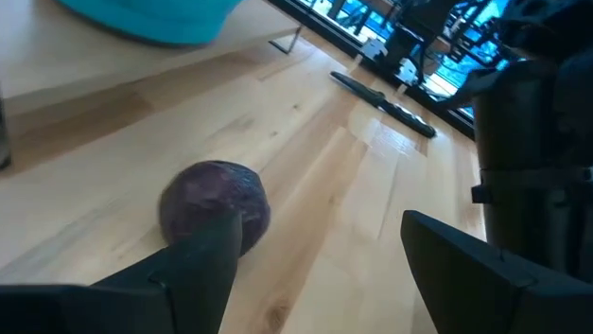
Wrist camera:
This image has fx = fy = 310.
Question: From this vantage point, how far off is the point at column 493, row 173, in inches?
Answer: The point at column 493, row 173 sits about 7.0 inches away.

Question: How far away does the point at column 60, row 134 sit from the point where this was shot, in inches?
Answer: I'd say 8.0 inches.

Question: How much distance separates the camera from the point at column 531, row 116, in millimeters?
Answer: Maybe 161 millimeters.

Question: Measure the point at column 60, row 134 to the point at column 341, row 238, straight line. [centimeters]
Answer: roughly 21.8 centimeters

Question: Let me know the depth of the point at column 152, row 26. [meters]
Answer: I'd estimate 0.227 meters.

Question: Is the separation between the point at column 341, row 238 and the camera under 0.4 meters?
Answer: yes

